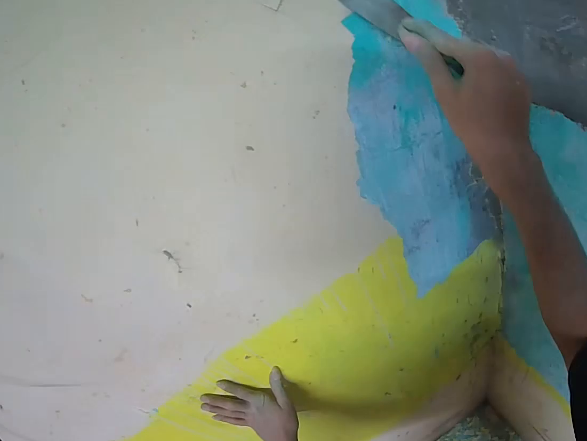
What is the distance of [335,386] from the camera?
1.852 ft

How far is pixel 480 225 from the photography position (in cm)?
48.9

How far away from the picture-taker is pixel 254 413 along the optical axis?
0.456m

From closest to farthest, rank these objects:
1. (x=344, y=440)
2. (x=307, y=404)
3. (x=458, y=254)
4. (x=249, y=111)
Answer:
(x=249, y=111), (x=458, y=254), (x=307, y=404), (x=344, y=440)

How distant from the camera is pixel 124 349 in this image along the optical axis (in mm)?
338

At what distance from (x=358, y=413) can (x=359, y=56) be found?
0.725m

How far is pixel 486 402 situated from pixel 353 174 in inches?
56.85

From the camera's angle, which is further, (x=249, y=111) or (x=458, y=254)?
(x=458, y=254)

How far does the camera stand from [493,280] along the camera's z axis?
594mm

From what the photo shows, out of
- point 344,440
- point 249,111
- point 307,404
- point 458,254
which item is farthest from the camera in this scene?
point 344,440

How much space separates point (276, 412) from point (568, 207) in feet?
1.723

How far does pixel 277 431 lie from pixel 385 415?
45.1cm

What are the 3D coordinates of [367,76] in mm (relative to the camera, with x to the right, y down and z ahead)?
(72, -150, 308)

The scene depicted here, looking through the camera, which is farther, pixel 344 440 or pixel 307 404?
pixel 344 440

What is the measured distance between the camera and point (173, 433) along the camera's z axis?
457mm

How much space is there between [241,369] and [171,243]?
235 millimetres

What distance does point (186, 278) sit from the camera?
0.337 metres

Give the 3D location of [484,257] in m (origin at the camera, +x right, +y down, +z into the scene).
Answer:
(0.357, 0.062, 0.541)

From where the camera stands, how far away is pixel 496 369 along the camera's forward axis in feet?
2.887

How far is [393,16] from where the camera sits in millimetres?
249

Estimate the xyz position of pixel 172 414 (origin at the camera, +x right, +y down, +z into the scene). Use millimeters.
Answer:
(-203, 302, 435)

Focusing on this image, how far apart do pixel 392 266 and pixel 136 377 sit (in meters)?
0.394
